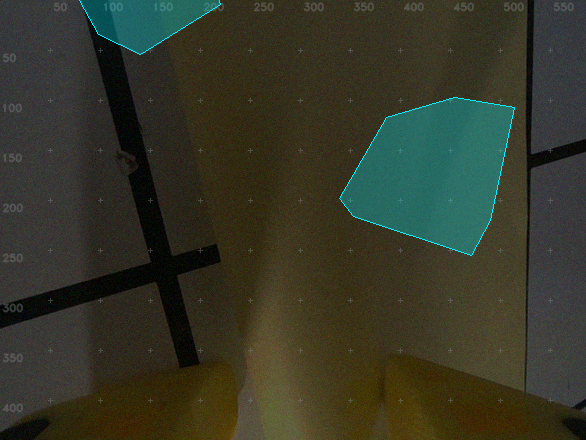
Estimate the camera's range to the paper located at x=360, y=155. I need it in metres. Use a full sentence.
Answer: The paper located at x=360, y=155 lies at roughly 0.090 m from the camera.
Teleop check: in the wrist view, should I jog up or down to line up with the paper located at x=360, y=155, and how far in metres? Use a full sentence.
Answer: The vertical component of the paper located at x=360, y=155's offset from the gripper axis, in the wrist image, is 0.045 m up.
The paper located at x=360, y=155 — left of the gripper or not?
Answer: No.
